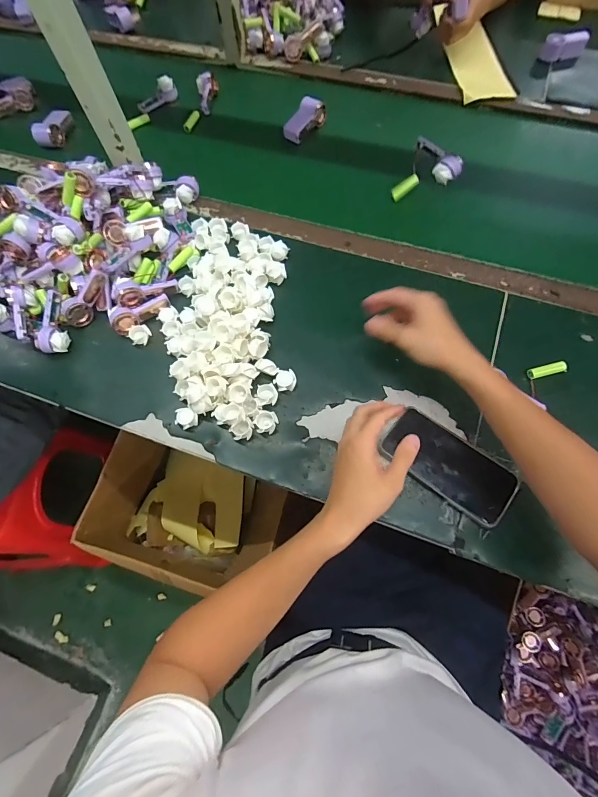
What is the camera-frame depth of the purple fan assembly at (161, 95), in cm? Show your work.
Edges: (137, 107), (177, 88)
True span parallel to the image plane: about 9.2 cm
Span in the image = sqrt((177 - 137)^2 + (107 - 88)^2) = 44 px
Focal length: about 370 px
Distance = focal length * true span / span in the image = 370 * 9.2 / 44 = 77.4 cm
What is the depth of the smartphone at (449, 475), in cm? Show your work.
Edges: (391, 425), (507, 508)
True span parallel to the image plane: about 18.7 cm
Span in the image = sqrt((507 - 391)^2 + (508 - 425)^2) = 143 px
Distance = focal length * true span / span in the image = 370 * 18.7 / 143 = 48.4 cm
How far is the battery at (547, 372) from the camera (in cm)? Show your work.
Edges: (526, 375), (567, 365)
True span parallel to the image plane: about 6.0 cm
Span in the image = sqrt((567 - 526)^2 + (375 - 365)^2) = 42 px
Distance = focal length * true span / span in the image = 370 * 6.0 / 42 = 52.9 cm
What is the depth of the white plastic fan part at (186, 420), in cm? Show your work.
Edges: (175, 418), (198, 418)
True span parallel to the image plane: about 3.3 cm
Span in the image = 198 - 175 = 23 px
Distance = focal length * true span / span in the image = 370 * 3.3 / 23 = 53.1 cm
